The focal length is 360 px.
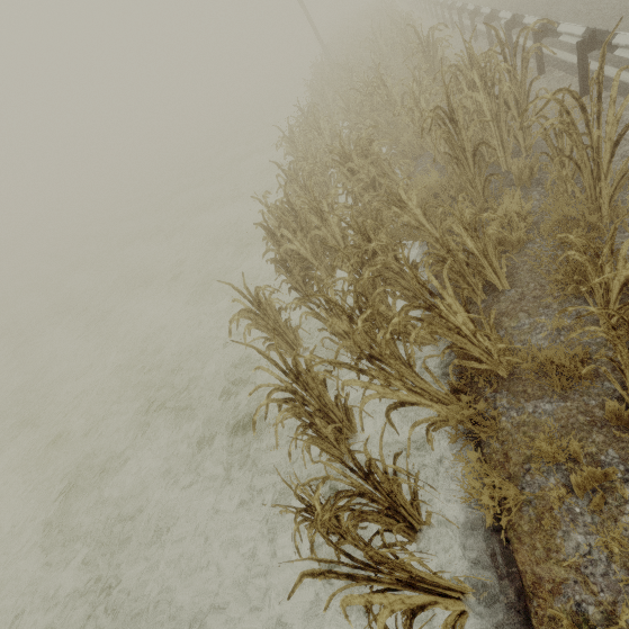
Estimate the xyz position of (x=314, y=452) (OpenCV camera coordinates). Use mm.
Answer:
(8, 1740, 4595)

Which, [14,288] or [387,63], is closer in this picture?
[387,63]

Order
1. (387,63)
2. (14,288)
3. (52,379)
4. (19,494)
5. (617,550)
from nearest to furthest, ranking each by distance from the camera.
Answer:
(617,550)
(19,494)
(52,379)
(387,63)
(14,288)

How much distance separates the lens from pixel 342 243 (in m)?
6.08

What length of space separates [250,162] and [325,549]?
62.4 feet

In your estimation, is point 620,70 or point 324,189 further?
point 324,189

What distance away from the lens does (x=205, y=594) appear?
4107 mm

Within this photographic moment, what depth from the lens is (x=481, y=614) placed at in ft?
8.82

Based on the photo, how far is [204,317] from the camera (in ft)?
29.6

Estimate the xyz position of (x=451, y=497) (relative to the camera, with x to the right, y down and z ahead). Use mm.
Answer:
(1279, 1697, 3336)

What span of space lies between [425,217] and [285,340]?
2707 mm

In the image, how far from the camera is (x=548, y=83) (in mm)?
7134

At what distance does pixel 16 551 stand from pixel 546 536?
819cm

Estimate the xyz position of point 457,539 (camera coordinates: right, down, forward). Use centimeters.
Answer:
(124, 193, 310)

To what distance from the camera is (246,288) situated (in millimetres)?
4960

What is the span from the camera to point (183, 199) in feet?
70.4

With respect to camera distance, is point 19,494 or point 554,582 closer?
point 554,582

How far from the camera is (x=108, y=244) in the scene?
77.9 feet

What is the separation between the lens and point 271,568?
3900mm

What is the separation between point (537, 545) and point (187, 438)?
17.0 ft

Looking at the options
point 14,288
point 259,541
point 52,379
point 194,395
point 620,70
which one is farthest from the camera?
point 14,288
